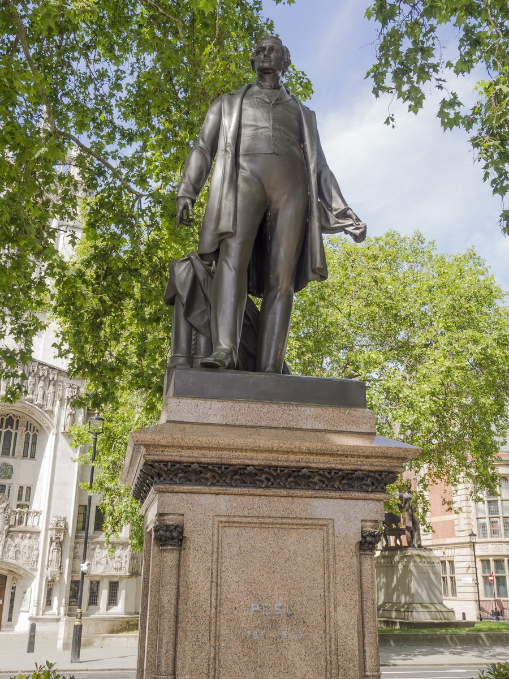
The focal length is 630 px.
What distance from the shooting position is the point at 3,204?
9.93 metres

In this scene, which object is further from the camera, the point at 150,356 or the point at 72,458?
the point at 72,458

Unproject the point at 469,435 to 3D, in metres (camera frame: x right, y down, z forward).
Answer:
(7.58, 3.41, 22.36)

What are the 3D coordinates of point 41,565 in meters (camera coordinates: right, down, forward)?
(-10.70, 11.36, 31.81)

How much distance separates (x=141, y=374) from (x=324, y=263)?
7.96 m

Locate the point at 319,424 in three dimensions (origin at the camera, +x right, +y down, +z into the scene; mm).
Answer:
(391, 514, 3826)

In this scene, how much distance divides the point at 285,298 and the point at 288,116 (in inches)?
52.7

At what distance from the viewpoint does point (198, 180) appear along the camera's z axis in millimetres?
4457

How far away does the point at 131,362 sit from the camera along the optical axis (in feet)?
47.9

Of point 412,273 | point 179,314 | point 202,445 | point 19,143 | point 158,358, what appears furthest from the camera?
point 412,273

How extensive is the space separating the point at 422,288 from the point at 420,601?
37.4ft

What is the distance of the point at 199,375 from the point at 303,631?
153 centimetres

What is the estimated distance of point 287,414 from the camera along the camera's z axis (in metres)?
3.80

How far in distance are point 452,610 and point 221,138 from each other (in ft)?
77.3

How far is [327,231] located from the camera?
4570 mm

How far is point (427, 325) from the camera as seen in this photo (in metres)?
23.5

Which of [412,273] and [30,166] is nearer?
[30,166]

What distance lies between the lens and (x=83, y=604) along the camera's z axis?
109 ft

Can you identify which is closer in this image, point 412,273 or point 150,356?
point 150,356

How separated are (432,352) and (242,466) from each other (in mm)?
18960

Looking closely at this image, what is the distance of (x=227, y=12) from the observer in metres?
11.0

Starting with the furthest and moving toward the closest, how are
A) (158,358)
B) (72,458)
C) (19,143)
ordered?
1. (72,458)
2. (158,358)
3. (19,143)

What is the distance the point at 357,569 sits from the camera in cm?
358
